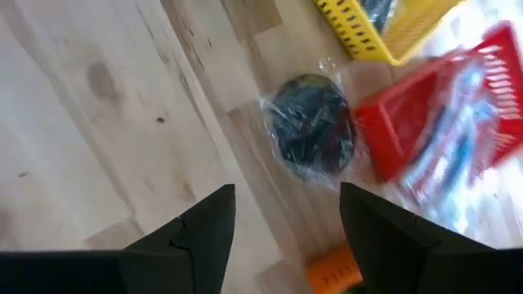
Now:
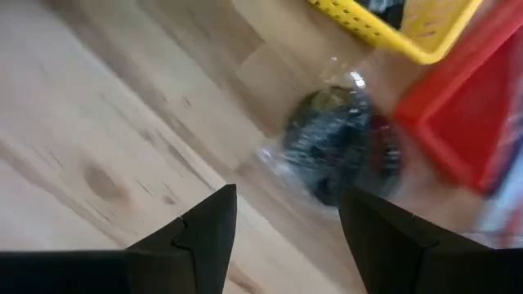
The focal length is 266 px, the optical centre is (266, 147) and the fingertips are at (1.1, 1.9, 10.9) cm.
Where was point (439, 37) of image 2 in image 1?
[404, 50]
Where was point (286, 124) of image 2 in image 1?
[278, 91]
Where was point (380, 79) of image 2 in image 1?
[351, 83]
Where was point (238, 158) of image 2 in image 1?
[233, 103]
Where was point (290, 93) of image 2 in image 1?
[289, 68]
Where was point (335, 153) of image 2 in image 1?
[311, 122]
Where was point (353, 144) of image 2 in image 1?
[324, 122]
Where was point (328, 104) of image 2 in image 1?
[315, 83]
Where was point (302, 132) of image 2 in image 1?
[289, 101]
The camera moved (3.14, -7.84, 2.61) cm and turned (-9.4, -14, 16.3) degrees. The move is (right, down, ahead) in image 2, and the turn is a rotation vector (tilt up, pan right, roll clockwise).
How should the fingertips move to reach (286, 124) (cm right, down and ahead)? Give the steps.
Same point in image 1: (278, 91)
Lens distortion: small
With the camera's turn undone = (278, 91) rotated by (9.4, 14, -16.3) degrees = (322, 30)
Shift in y = 30 - 124 = -94 px
Pixels from centre = 30 - 147 = -117 px
Depth = (focal length · move down - pixels from centre · move ahead) / shift = (266 · (-7.84) - (-117) · 2.61) / (-94) = (-2085.44 - (-305.37)) / (-94) = -1780.07 / (-94) = 18.9 cm
Right of the camera = (x - centre x) · depth / focal length = (286 - 266) · 18.9 / 266 = 1.4 cm
Down from the camera = (y - centre y) · depth / focal length = (124 - 147) · 18.9 / 266 = -1.6 cm
From the fingertips = (right, down, depth) - fingertips = (1.4, -1.6, 18.9) - (1.1, 1.9, 10.9) = (0.3, -3.5, 8.0) cm
Between the fingers? no
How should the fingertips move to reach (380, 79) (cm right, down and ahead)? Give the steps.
Same point in image 1: (351, 83)
Lens distortion: small
With the camera's turn undone = (351, 83) rotated by (9.4, 14, -16.3) degrees = (405, -12)
Shift in y = -12 - 79 = -91 px
Pixels from centre = -12 - 147 = -159 px
Depth = (focal length · move down - pixels from centre · move ahead) / shift = (266 · (-7.84) - (-159) · 2.61) / (-91) = (-2085.44 - (-414.99)) / (-91) = -1670.45 / (-91) = 18.4 cm
Right of the camera = (x - centre x) · depth / focal length = (380 - 266) · 18.4 / 266 = 7.9 cm
Down from the camera = (y - centre y) · depth / focal length = (79 - 147) · 18.4 / 266 = -4.7 cm
From the fingertips = (right, down, depth) - fingertips = (7.9, -4.7, 18.4) - (1.1, 1.9, 10.9) = (6.8, -6.6, 7.5) cm
Between the fingers? no
